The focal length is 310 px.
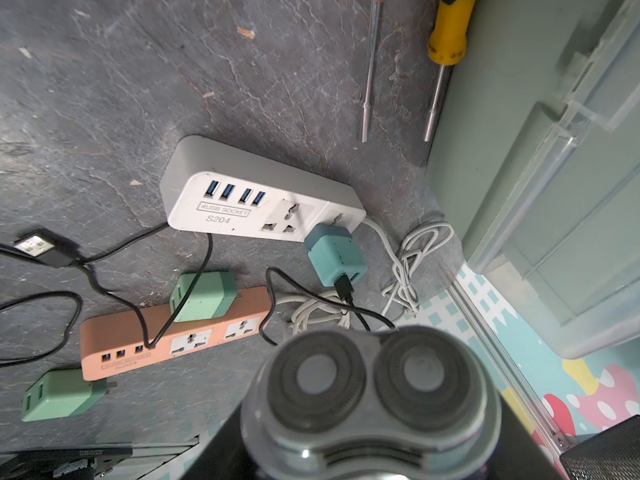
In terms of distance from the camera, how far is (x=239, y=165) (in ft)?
0.68

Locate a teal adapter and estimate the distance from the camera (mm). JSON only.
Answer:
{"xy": [335, 255], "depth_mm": 251}

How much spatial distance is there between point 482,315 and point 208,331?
0.73 meters

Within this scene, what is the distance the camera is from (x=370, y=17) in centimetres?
18.0

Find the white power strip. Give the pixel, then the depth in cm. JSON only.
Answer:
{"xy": [259, 194], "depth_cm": 21.6}

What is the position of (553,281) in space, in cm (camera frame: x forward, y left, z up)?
(21.3, -18.1, -3.1)

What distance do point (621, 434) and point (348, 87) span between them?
1.725 feet

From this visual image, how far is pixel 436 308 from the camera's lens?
854 mm

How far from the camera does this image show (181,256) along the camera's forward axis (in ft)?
0.92

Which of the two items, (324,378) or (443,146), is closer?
(324,378)

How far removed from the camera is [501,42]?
16.3 cm

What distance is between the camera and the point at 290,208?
243 millimetres

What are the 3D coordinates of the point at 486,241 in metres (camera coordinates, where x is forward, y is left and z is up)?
(0.231, -0.137, -0.001)

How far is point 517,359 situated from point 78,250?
2.809 ft

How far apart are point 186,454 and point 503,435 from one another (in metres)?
0.91

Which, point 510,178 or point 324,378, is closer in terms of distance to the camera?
point 324,378

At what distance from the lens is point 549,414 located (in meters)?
0.66

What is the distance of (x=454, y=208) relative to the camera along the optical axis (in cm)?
27.3

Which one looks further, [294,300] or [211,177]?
[294,300]
